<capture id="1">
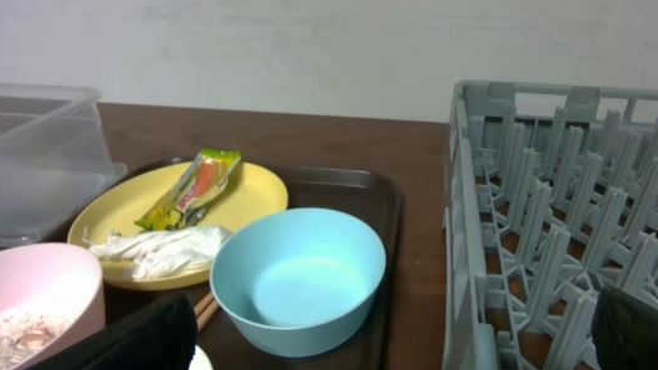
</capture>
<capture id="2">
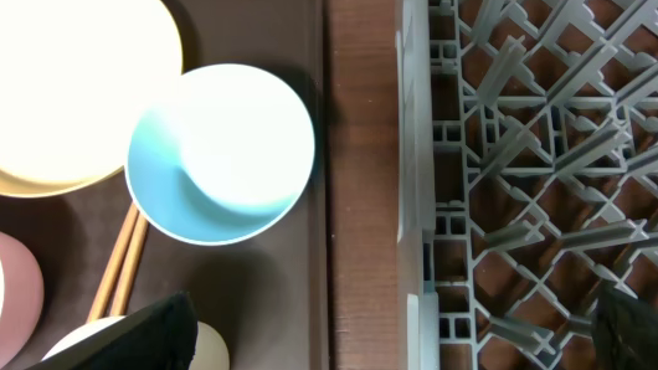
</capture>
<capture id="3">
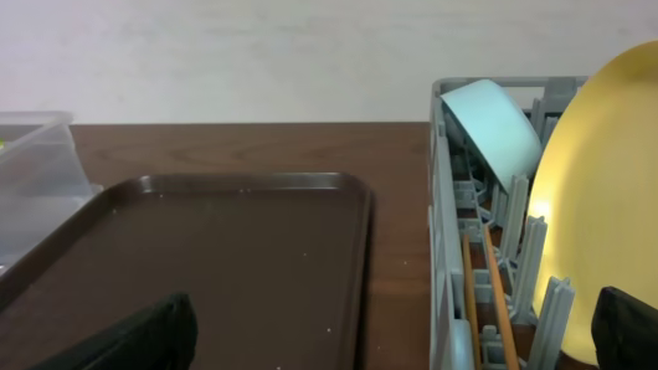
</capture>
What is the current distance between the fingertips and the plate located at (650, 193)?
0.205 m
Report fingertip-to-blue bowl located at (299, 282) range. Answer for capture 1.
0.239 m
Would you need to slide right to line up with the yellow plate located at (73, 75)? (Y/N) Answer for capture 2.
N
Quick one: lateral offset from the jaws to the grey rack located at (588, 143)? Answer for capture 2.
0.120 m to the right
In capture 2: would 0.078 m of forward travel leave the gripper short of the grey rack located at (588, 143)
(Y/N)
Y
